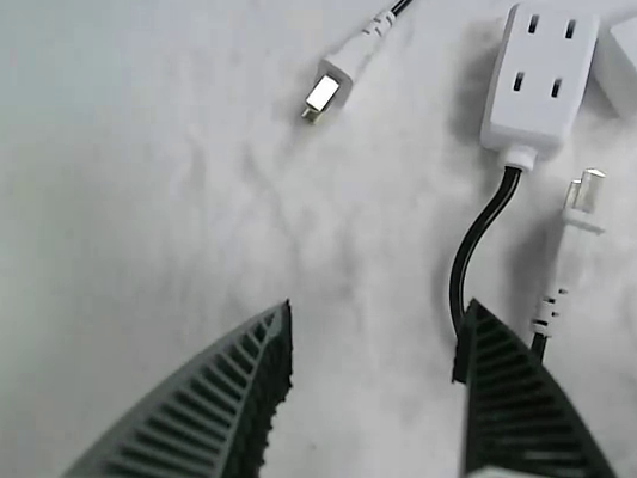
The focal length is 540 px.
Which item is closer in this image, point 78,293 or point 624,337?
point 624,337

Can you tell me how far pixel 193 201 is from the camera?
7.03 inches

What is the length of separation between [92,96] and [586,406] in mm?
185

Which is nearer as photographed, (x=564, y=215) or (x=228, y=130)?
(x=564, y=215)

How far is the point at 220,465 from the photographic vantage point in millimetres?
84

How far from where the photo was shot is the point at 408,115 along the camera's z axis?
175 millimetres

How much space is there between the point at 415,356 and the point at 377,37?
10.0 cm

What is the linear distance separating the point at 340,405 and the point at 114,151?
113 millimetres

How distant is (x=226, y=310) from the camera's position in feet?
0.559

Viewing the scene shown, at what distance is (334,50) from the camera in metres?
0.183

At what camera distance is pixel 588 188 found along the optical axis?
0.149 metres

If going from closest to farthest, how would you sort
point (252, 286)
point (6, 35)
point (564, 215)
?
point (564, 215), point (252, 286), point (6, 35)

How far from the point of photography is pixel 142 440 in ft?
0.285

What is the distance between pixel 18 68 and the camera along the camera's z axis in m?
0.197

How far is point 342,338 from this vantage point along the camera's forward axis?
164 mm

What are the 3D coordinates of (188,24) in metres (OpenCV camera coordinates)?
(-0.047, -0.077, 0.192)

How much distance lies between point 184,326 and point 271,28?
0.106m

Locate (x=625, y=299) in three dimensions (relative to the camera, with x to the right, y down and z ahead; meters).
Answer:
(0.086, 0.017, 0.156)

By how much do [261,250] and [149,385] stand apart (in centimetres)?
5.3

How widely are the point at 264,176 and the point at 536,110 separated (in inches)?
3.31

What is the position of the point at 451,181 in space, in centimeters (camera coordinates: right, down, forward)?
(4.1, -1.8, 16.9)

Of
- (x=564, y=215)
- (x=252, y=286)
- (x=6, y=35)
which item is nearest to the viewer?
(x=564, y=215)

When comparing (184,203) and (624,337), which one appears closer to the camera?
(624,337)
